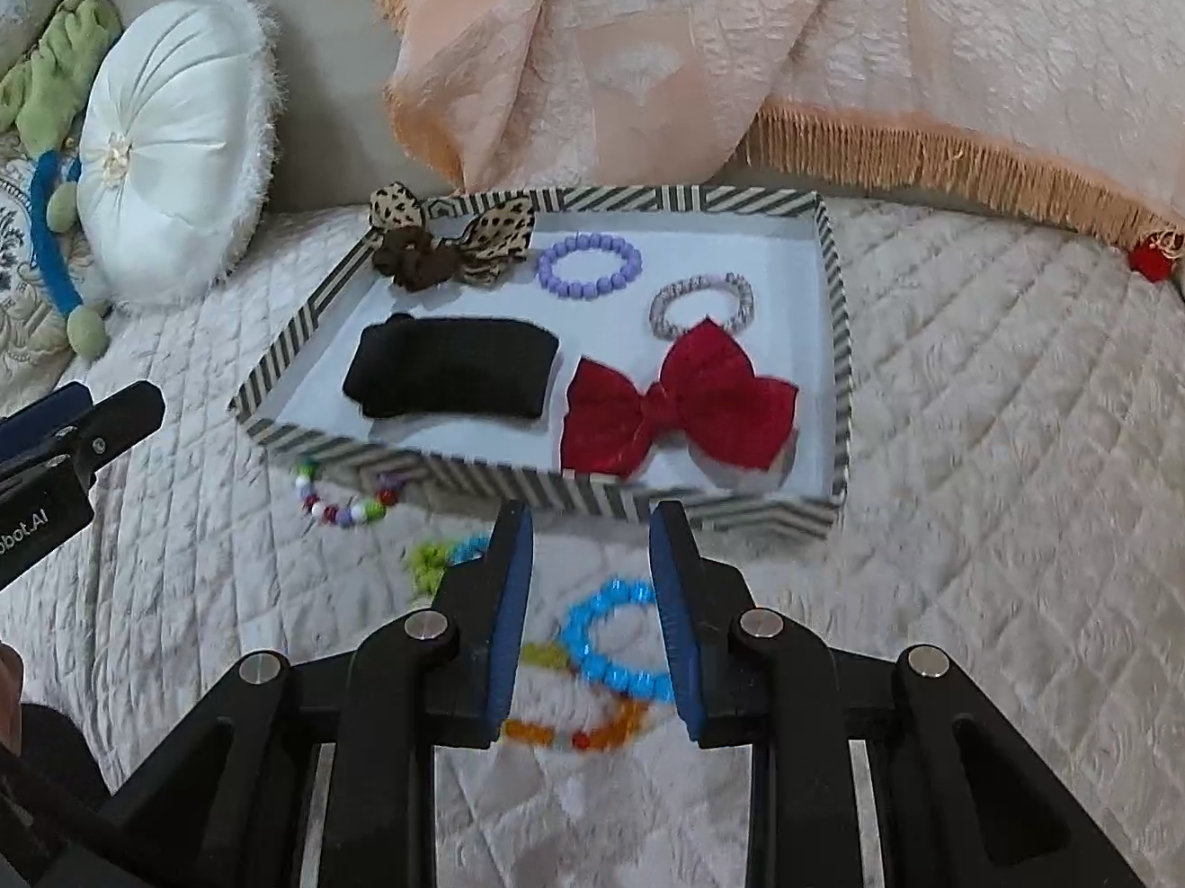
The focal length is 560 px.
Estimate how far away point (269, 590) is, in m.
0.24
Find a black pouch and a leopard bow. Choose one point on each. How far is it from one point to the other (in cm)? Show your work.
Black pouch: at (456, 367), depth ~ 27.9 cm
Leopard bow: at (451, 251), depth ~ 36.9 cm
Gap across the image ~ 8.5 cm
Depth gap = 36.9 - 27.9 = 9.0 cm
Distance = sqrt(gap across the image**2 + depth gap**2) = sqrt(8.5**2 + 9.0**2) = 12.4 cm
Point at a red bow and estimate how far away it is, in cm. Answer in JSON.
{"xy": [676, 407], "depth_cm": 24.9}
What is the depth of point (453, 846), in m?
0.15
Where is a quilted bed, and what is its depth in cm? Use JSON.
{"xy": [1027, 461], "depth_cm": 20.8}
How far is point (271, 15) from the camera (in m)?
0.43
